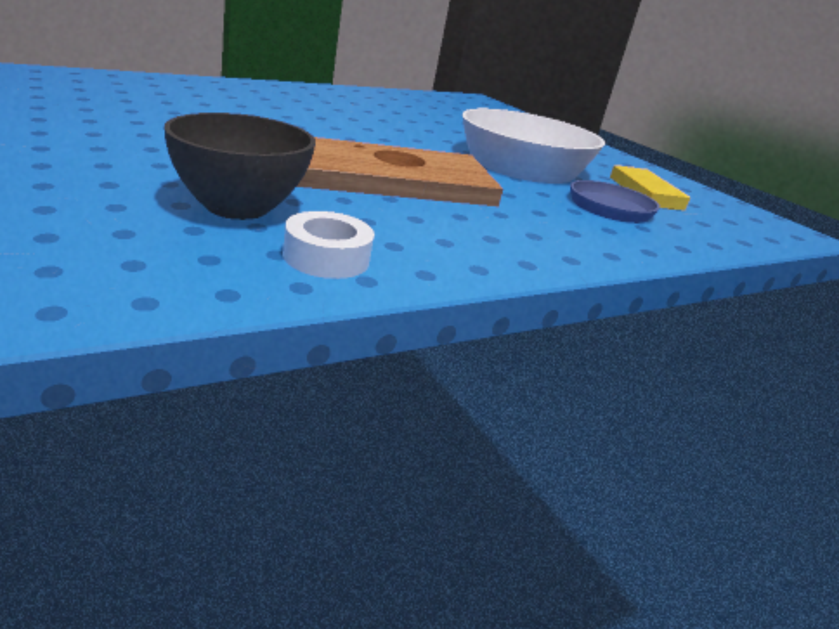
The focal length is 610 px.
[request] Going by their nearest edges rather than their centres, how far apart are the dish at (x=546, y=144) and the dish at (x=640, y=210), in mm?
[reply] 16 mm
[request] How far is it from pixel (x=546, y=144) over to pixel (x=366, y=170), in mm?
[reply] 180 mm
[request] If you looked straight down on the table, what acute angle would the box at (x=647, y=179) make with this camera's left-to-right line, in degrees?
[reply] 81 degrees
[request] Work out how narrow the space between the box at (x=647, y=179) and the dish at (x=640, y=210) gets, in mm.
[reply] 9 mm
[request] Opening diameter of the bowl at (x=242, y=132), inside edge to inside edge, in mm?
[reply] 88 mm
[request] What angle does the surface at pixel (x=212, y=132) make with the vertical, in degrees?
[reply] 14 degrees
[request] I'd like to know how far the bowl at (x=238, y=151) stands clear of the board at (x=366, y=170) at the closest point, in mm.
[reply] 23 mm
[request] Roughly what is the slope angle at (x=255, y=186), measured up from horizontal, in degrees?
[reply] 68 degrees
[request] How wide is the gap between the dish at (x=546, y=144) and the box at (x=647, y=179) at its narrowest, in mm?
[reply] 31 mm
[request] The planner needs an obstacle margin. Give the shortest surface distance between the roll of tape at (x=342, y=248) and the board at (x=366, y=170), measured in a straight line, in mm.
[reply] 93 mm
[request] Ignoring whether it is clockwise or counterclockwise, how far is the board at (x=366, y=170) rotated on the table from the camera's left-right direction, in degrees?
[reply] 12 degrees
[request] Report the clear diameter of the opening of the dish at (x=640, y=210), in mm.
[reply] 72 mm
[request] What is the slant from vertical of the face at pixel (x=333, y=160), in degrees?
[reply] 90 degrees
